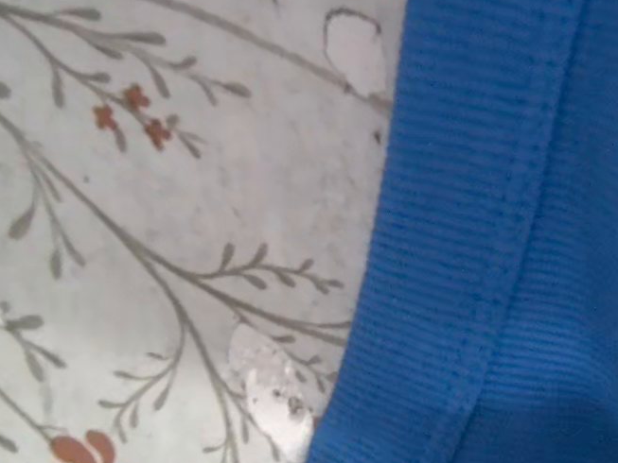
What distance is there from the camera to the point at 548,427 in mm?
96

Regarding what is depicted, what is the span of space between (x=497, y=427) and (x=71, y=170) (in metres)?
0.081

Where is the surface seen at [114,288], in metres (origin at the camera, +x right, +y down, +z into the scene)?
(-0.032, 0.010, 0.122)

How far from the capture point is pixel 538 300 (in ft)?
0.301

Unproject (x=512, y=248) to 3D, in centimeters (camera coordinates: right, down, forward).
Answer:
(3.0, 0.2, 9.0)

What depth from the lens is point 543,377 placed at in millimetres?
95

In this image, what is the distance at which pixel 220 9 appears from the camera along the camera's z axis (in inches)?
3.98

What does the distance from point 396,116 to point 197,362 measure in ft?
0.186

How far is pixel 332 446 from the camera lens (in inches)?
4.35

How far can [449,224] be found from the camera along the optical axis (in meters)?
0.093

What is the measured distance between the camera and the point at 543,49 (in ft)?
0.272

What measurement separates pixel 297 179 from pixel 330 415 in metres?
0.038

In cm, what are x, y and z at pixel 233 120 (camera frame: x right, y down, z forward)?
(-1.1, -1.6, 10.5)

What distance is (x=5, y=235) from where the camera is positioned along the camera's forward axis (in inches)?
4.94

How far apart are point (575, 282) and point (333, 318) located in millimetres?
41

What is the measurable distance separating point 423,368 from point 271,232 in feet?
0.106

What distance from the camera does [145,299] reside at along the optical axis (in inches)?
4.72
